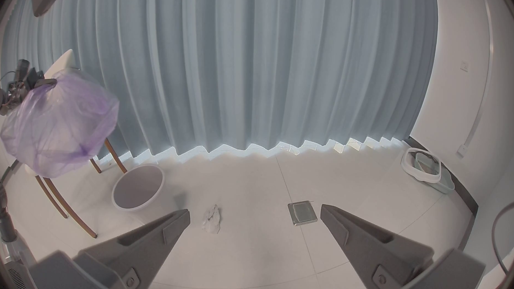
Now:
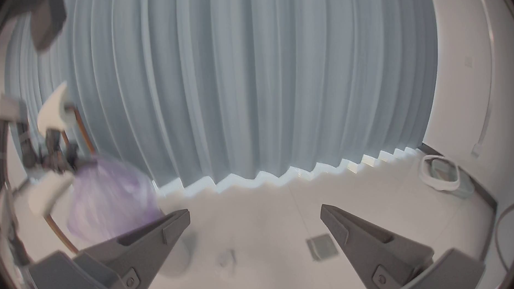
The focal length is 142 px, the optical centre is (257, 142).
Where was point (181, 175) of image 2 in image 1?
[176, 142]
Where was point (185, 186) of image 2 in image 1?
[179, 153]
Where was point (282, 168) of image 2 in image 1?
[271, 142]
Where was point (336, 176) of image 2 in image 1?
[322, 153]
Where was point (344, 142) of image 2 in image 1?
[331, 122]
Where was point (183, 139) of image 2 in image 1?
[179, 106]
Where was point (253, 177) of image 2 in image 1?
[244, 148]
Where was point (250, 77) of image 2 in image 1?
[248, 51]
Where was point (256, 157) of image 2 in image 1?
[248, 130]
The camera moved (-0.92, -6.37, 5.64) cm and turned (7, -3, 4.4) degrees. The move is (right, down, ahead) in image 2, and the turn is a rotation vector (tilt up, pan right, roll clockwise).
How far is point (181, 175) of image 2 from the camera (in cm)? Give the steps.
Same point in image 1: (176, 142)
Lens distortion: too large to triangulate
Depth by eye: about 77.8 cm
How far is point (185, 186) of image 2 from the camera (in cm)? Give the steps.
Same point in image 1: (179, 153)
Lens distortion: too large to triangulate
Depth by eye: about 81.6 cm
